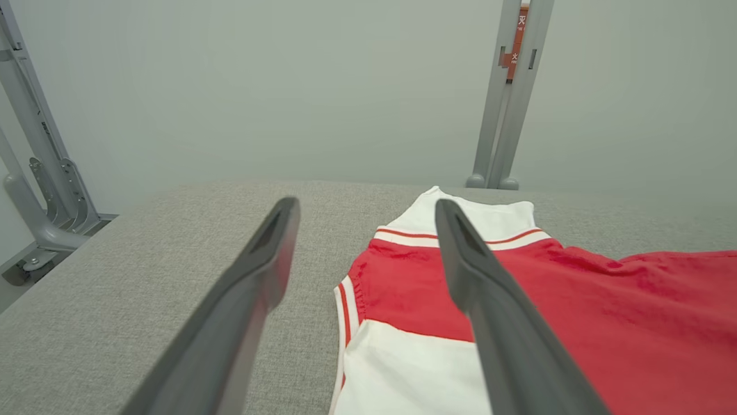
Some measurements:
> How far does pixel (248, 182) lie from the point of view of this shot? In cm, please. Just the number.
44.6
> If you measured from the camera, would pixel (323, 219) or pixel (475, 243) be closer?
pixel (475, 243)
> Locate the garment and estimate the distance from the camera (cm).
(663, 327), 23.7 cm
